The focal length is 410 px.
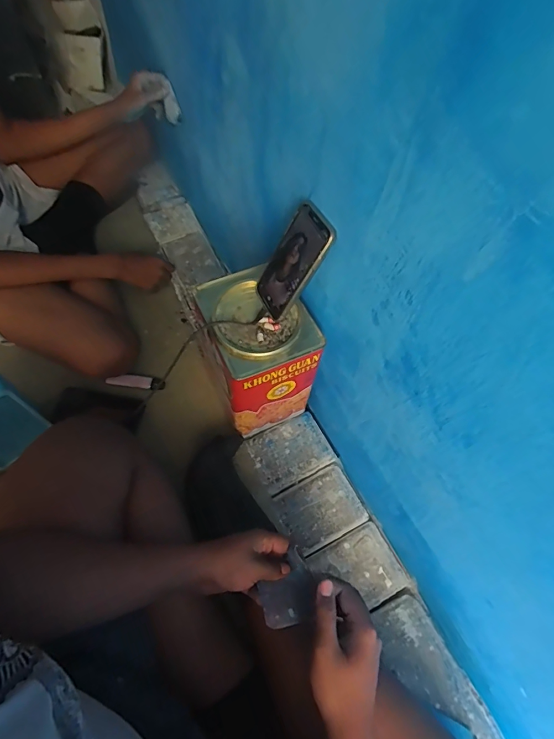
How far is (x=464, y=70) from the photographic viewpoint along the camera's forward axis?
0.27 metres

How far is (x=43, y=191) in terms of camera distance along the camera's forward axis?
34.83 inches

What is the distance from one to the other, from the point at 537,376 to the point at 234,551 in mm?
372

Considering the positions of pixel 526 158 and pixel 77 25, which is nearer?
pixel 526 158

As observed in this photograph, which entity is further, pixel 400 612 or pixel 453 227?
pixel 400 612

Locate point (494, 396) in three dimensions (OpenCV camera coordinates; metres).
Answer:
(0.181, 0.023, 0.348)

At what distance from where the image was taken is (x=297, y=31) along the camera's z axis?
40.2 cm

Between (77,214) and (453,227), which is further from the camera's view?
(77,214)

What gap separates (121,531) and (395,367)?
37.6 centimetres

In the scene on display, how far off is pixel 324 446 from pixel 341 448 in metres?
0.03

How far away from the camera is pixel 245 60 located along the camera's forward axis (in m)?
0.53

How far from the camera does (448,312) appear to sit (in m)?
0.36

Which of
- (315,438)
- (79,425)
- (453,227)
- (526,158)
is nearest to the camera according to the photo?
(526,158)

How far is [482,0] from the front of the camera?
0.788 feet

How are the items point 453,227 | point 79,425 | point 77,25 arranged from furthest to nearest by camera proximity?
point 77,25 > point 79,425 > point 453,227

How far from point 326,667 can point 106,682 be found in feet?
0.72

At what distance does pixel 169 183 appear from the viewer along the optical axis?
3.524 ft

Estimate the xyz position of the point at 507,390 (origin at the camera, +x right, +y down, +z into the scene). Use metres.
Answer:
(0.184, 0.017, 0.332)

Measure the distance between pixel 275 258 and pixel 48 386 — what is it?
524 mm

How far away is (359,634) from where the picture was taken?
16.79 inches

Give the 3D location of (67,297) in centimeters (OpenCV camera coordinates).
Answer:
(-38.8, -13.2, 74.5)

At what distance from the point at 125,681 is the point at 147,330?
1.983 feet

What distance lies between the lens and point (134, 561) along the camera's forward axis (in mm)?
460
